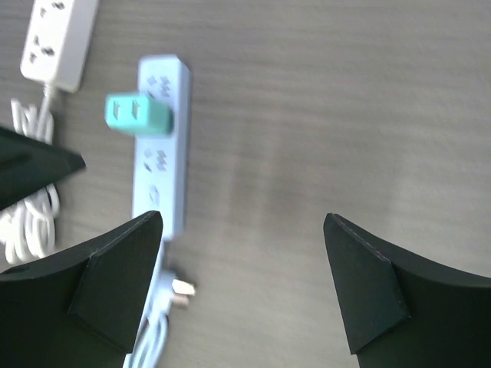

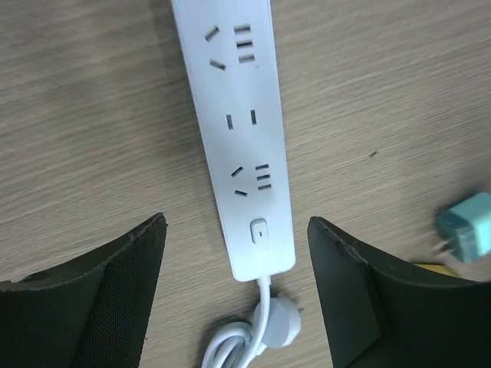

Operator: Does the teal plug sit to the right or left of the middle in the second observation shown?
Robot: right
